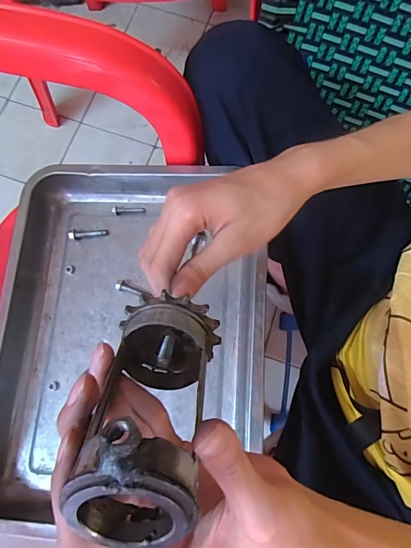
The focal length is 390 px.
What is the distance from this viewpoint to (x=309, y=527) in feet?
0.628

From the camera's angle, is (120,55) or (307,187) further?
(120,55)

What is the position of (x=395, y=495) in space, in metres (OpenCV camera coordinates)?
(0.184, 0.215, 0.375)

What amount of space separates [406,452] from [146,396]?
269 mm

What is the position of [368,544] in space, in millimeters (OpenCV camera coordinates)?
(93, 154, 221)

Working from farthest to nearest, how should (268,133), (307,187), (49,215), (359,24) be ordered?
(359,24) → (49,215) → (268,133) → (307,187)

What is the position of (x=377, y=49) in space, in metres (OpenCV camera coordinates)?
(0.247, -0.322, 0.556)

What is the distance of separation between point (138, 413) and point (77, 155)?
92.1 cm

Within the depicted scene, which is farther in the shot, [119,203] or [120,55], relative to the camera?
[119,203]

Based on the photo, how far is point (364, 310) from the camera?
439 millimetres

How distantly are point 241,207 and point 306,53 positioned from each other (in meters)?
0.467

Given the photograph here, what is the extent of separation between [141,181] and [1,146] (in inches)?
27.83

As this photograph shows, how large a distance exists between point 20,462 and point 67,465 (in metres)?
0.340

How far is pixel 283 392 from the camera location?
0.831 m

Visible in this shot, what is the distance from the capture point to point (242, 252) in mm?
260

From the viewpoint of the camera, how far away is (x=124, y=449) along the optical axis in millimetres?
128

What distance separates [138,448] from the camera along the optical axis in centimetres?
13.0

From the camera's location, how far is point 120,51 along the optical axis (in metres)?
0.348

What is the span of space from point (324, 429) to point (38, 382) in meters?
0.322

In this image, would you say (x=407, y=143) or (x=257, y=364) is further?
(x=257, y=364)

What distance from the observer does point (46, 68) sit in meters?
0.353

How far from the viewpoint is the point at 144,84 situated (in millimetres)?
372

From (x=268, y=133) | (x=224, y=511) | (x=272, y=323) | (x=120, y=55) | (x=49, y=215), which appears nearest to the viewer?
(x=224, y=511)
